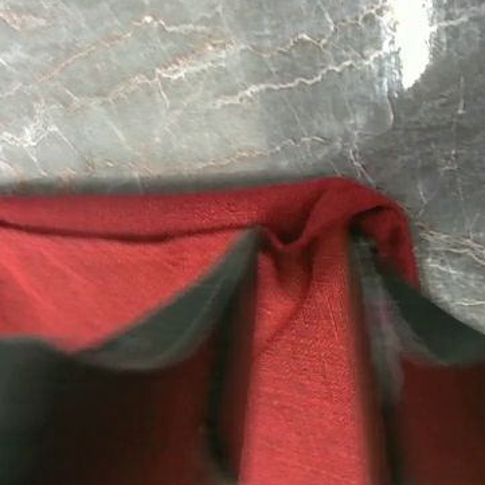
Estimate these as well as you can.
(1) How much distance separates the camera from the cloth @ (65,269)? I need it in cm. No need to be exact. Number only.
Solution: 24
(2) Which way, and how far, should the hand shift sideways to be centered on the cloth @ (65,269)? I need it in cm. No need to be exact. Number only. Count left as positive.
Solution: 11
